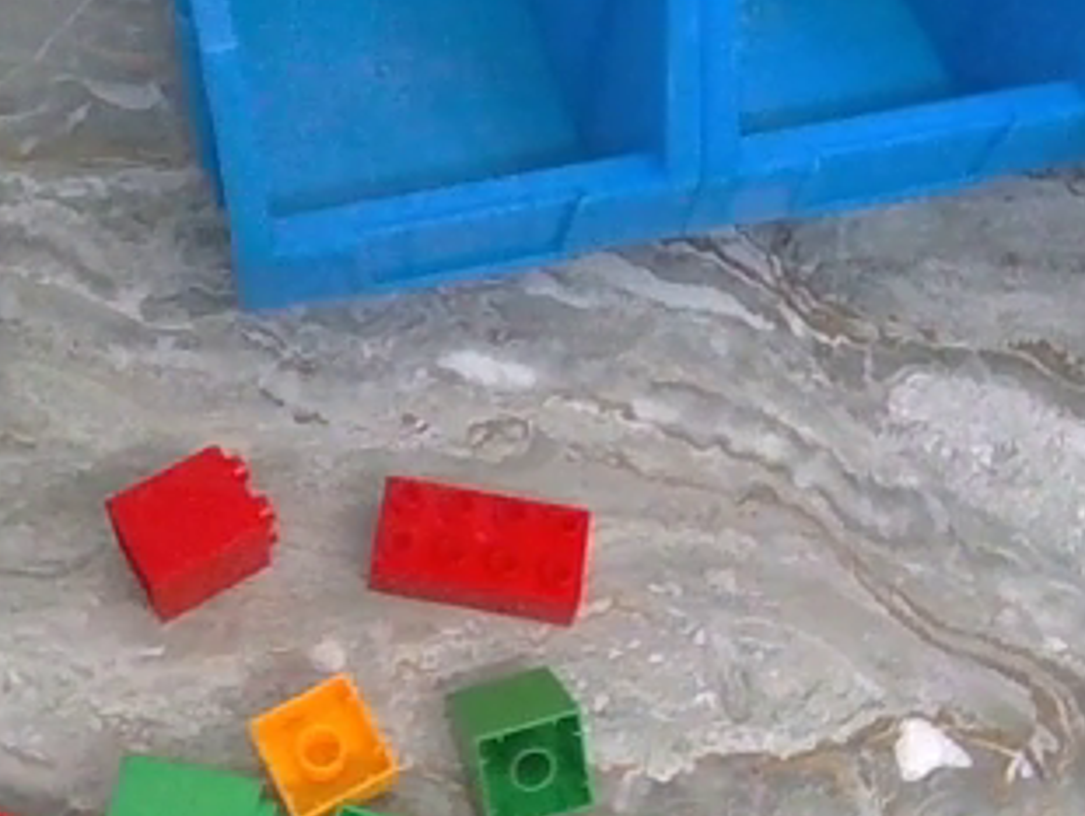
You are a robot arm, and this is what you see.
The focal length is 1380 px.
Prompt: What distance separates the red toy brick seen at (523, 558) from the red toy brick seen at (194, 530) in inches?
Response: Approx. 3.9 in

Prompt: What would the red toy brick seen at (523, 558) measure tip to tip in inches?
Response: Approx. 2.5 in

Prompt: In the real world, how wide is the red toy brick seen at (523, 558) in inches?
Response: Approx. 1.4 in

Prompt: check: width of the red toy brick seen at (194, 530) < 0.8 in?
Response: No

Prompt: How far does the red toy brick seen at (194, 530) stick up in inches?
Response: Approx. 1.3 in

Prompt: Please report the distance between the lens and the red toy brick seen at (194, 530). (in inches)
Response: Approx. 15.9 in

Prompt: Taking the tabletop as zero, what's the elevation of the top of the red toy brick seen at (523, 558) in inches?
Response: Approx. 0.8 in

